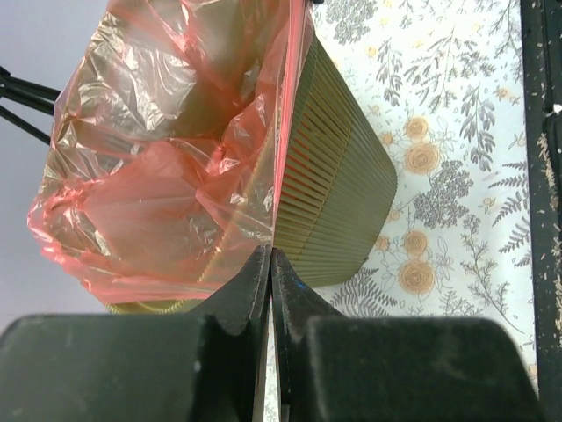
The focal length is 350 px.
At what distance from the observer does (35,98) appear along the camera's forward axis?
1.572 ft

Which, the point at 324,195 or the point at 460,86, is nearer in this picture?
the point at 324,195

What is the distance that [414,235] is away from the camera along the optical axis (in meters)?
0.418

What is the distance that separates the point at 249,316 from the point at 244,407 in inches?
0.74

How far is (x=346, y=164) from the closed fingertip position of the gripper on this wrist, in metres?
0.152

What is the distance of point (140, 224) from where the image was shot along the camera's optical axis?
26.8 centimetres

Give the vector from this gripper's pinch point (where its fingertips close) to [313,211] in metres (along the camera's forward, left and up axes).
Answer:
(0.111, -0.031, 0.020)

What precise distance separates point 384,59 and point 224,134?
11.73 inches

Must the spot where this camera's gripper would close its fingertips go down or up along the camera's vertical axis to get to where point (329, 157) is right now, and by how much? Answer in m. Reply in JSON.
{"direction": "up", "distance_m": 0.059}

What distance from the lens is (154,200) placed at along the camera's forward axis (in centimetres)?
27.8

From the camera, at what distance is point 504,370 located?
0.101 ft

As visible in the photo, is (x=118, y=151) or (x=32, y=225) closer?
(x=32, y=225)

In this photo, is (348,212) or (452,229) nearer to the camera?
(348,212)

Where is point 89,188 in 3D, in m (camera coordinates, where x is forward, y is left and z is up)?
(0.289, 0.156, 0.022)

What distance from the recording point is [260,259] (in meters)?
0.125

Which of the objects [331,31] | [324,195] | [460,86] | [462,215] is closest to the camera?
[324,195]

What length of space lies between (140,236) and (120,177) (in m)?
0.059

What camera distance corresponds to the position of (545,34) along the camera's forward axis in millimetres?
384

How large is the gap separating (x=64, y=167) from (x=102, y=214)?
83mm

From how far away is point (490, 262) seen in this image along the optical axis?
370 millimetres

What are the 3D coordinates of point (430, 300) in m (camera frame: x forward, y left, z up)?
(0.396, -0.181, -0.099)

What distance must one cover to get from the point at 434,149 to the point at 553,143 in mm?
117

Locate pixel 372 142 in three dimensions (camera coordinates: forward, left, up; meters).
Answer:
(0.332, -0.095, 0.069)

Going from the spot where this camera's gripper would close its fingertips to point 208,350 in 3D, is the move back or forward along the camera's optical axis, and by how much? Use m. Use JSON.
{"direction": "back", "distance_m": 0.117}

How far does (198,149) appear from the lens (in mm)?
315

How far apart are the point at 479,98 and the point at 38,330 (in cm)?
48.1

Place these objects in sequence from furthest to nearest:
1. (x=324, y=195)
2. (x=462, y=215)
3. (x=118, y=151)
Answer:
1. (x=462, y=215)
2. (x=118, y=151)
3. (x=324, y=195)
